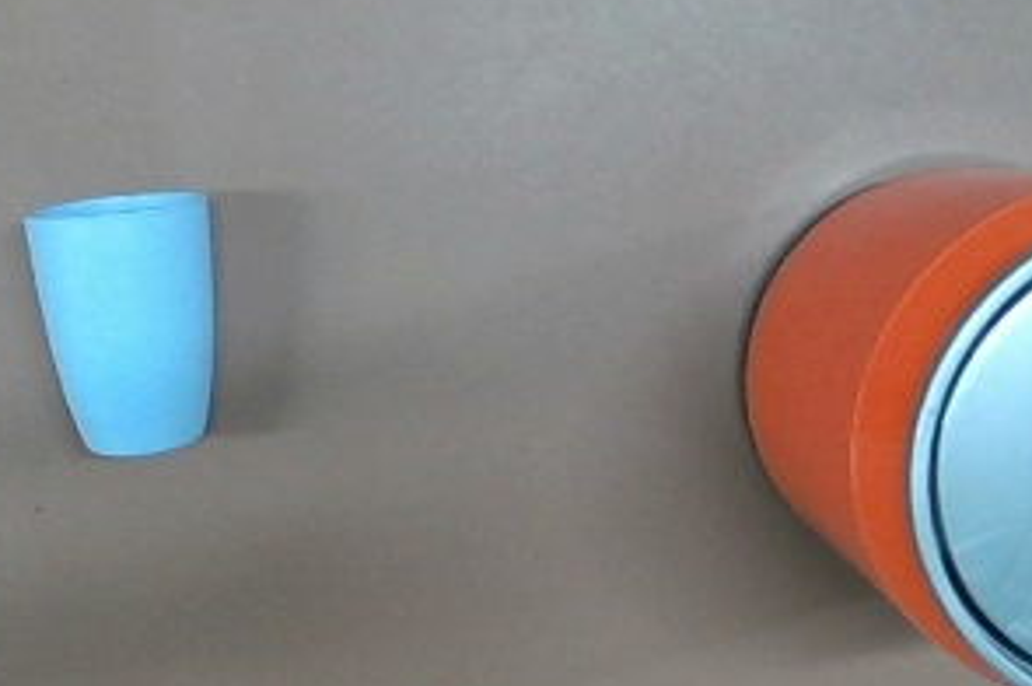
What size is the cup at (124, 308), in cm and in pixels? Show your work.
Physical size ~ 11.3 cm
Opposite edges: (115, 198), (138, 456)
Apparent size = sqrt((138 - 115)**2 + (456 - 198)**2) = 259 px
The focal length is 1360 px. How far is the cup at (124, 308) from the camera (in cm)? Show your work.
Distance from the camera = focal length * physical size / apparent size = 1360 * 11.3 / 259 = 59.3 cm
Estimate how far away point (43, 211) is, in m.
0.622
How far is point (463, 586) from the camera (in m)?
0.644
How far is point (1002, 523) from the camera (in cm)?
42.3
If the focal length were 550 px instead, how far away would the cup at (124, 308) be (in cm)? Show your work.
Distance from the camera = focal length * physical size / apparent size = 550 * 11.3 / 259 = 24.0 cm
